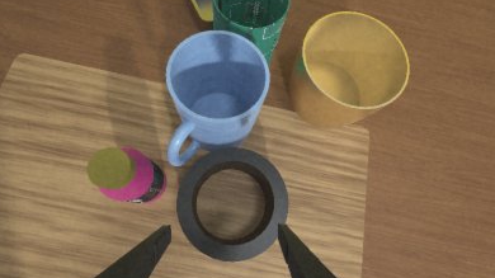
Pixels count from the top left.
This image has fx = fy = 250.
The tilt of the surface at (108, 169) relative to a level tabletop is 0°.
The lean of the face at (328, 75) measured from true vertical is 90°.
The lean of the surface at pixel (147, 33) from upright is 90°.
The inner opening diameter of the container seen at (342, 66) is 104mm.
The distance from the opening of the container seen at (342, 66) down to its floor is 74mm.
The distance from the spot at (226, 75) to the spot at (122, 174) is 146mm.
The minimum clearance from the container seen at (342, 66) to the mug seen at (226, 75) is 45mm.
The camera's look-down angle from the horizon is 72°.
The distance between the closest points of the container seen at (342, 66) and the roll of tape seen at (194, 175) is 76mm.
